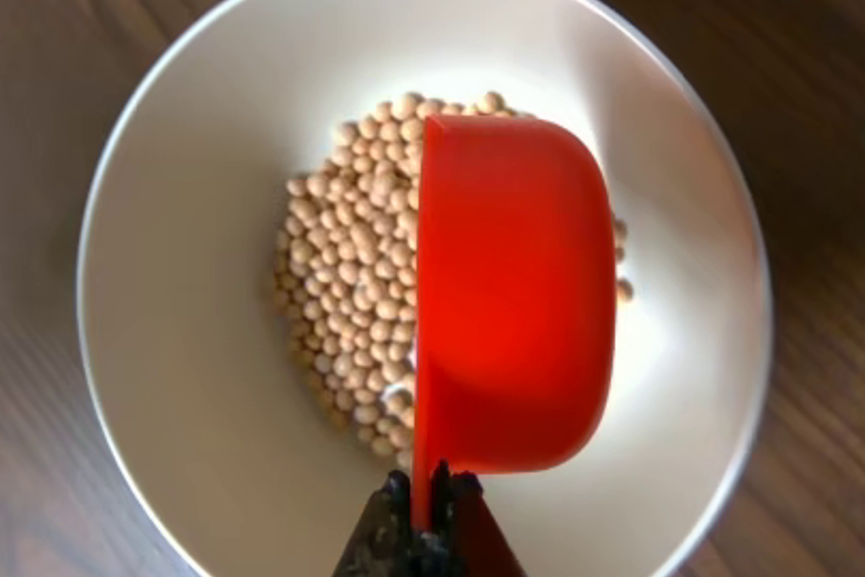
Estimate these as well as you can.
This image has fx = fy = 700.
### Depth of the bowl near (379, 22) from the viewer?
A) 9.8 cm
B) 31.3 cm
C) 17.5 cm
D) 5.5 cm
C

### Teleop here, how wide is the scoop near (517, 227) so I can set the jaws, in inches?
1.1 in

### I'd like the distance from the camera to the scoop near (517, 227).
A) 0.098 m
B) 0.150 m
A

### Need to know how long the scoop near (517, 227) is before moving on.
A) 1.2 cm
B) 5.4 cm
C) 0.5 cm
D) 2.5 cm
B

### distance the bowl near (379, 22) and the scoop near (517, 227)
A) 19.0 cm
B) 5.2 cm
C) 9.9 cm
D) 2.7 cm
C

